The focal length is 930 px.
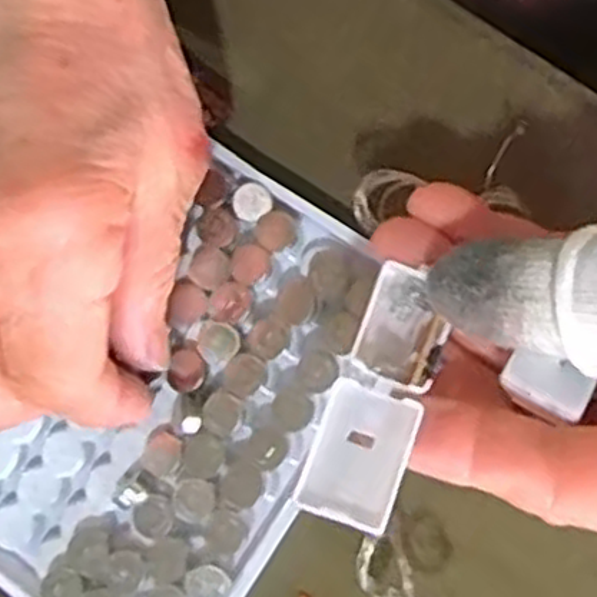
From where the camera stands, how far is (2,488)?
27.5 cm

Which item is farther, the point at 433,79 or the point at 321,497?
the point at 433,79

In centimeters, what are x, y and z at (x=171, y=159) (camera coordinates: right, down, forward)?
(-3.0, -3.3, 22.2)

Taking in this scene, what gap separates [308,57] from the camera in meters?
0.275

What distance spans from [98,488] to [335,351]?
0.245 feet

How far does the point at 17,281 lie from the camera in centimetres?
19.8

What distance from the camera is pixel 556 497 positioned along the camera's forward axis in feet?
0.629

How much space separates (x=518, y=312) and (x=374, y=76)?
0.110 metres

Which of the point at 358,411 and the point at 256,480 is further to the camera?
the point at 256,480

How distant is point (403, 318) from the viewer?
212 mm

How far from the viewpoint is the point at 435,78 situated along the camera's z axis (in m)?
0.265

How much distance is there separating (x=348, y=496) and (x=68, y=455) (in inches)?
4.16

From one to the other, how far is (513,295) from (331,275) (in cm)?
8.0

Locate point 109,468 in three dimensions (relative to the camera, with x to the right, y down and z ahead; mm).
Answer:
(-50, 45, 268)

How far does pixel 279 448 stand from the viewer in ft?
0.834

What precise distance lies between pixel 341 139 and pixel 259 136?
2.5 cm

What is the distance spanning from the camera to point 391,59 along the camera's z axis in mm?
268

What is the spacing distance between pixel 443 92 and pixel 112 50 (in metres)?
0.101

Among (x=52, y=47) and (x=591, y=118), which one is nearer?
(x=52, y=47)

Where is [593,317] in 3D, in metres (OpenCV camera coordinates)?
(0.055, 0.004, 0.172)

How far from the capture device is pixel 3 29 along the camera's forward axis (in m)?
0.202
